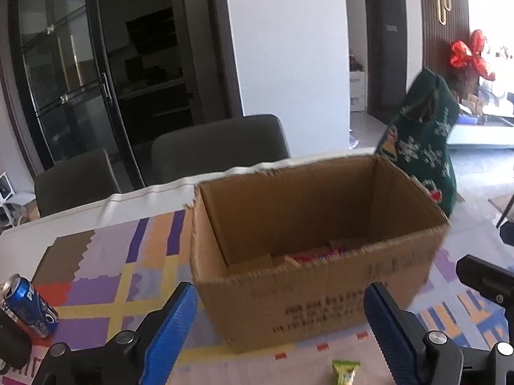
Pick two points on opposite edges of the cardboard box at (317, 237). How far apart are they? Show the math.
Physical size ≈ 19.5 cm
Edge pixels: (303, 164), (336, 329)
Size in pixels = √((336 - 303)² + (329 - 164)²) = 168 px
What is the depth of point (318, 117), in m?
1.36
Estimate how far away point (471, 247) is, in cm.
35.5
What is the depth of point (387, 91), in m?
2.81
